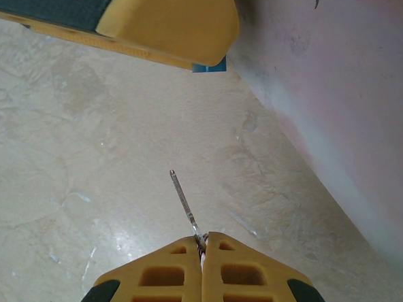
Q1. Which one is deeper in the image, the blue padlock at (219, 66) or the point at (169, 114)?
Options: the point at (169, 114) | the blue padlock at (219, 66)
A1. the point at (169, 114)

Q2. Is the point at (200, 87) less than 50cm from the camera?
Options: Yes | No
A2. Yes

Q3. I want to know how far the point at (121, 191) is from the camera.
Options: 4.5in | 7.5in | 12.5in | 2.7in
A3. 7.5in

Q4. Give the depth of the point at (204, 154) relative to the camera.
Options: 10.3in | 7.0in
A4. 7.0in

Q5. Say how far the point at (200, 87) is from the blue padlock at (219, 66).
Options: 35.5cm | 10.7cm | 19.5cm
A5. 10.7cm

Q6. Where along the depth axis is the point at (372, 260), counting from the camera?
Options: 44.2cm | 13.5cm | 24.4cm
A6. 13.5cm

